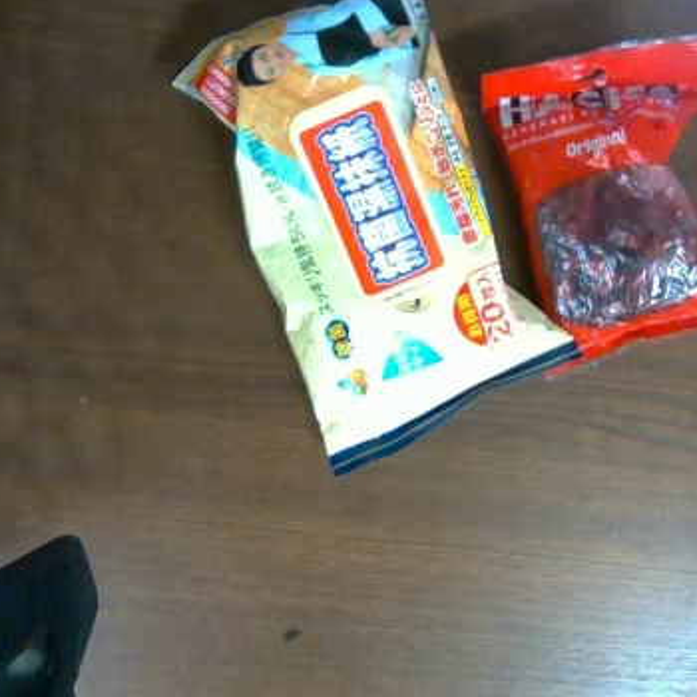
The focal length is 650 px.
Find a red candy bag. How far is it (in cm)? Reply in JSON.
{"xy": [588, 112], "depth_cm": 32.0}
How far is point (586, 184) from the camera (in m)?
0.32
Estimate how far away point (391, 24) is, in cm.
29.6
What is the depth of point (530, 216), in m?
0.33
